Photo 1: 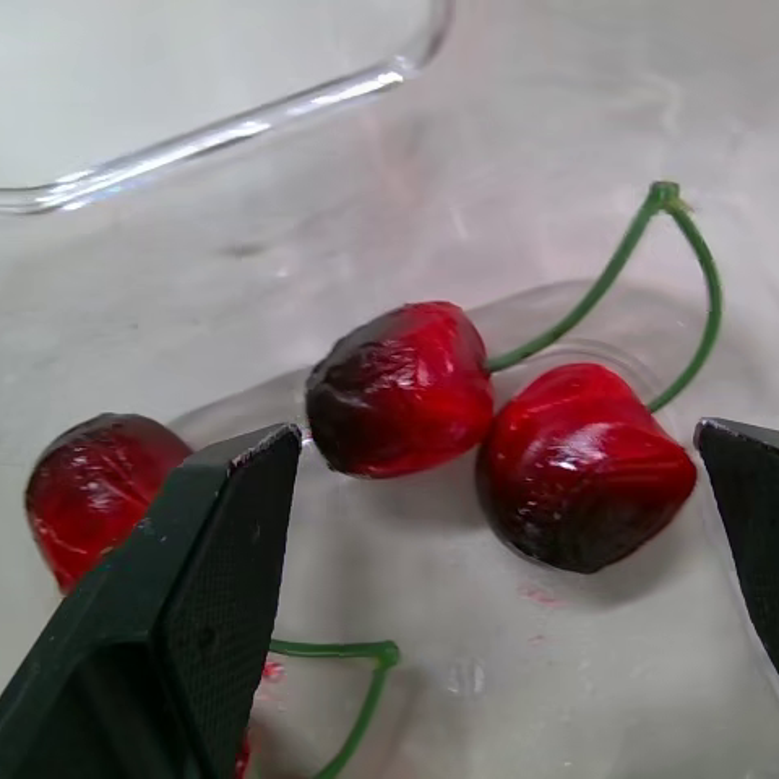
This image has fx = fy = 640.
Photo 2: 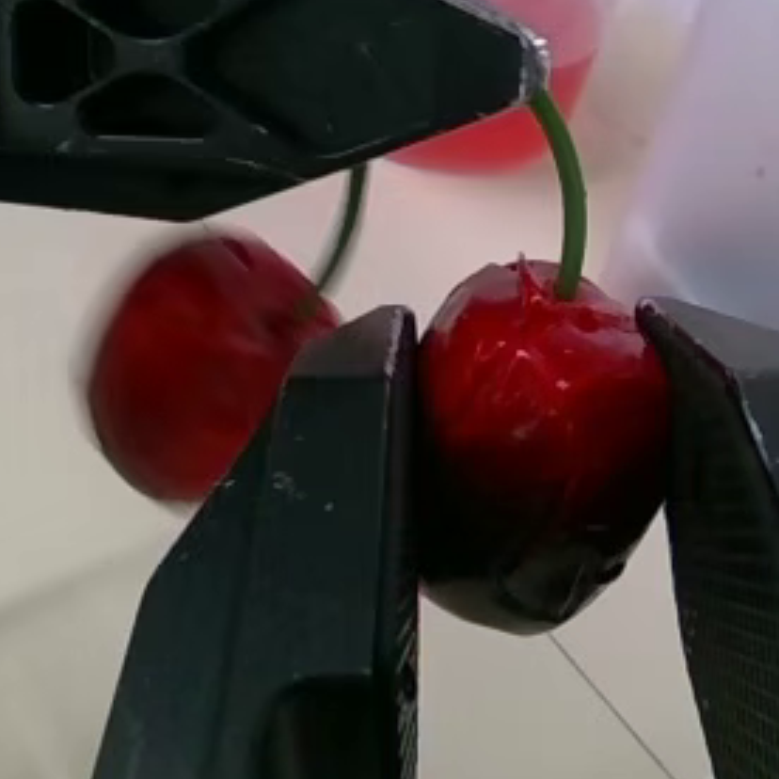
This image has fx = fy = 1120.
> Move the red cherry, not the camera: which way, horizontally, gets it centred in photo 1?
left
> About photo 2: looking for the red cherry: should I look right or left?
right
